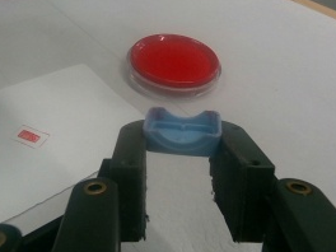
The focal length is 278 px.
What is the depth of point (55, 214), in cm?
14.4
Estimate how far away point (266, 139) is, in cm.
19.8
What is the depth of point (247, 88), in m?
0.24
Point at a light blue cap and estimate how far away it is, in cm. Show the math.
Pixel: (181, 131)
Edge pixels: (180, 154), (182, 117)
Span in pixels = √((182 − 180)² + (154 − 117)²) = 37 px
Actual span ≈ 1.2 cm
Distance = focal length × actual span / span in pixels = 278 × 1.2 / 37 = 9.0 cm
